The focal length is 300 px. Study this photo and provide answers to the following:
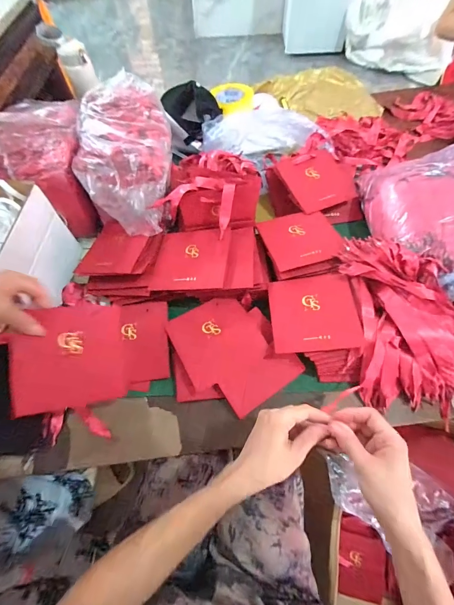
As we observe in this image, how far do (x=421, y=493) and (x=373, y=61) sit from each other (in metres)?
2.154

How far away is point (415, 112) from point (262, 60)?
1540 mm

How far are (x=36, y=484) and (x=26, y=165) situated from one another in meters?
0.700

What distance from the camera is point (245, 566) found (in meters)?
0.453

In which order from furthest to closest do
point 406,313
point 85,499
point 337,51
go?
1. point 337,51
2. point 85,499
3. point 406,313

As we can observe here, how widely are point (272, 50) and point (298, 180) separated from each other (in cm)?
191.4

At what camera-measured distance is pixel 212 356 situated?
501mm

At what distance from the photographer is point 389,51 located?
1670 mm

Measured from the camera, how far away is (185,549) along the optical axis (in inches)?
13.20

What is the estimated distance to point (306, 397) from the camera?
485 millimetres

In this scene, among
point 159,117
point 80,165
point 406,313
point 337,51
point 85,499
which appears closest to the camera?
point 406,313

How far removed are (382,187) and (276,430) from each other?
51.8 centimetres

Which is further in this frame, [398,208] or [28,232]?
[398,208]

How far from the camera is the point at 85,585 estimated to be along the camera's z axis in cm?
29.9

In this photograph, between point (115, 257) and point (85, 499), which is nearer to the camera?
point (115, 257)

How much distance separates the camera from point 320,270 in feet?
1.786

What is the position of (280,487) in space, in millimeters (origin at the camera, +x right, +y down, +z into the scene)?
(86, 298, 481)

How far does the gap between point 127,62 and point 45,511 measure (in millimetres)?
2732

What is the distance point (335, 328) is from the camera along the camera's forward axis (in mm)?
481

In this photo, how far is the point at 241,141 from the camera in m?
0.710

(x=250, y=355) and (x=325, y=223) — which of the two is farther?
(x=325, y=223)

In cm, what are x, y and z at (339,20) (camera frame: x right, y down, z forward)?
(67.0, -167.5, 177.2)

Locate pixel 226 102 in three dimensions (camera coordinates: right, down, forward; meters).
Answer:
(-0.003, -0.574, 0.855)
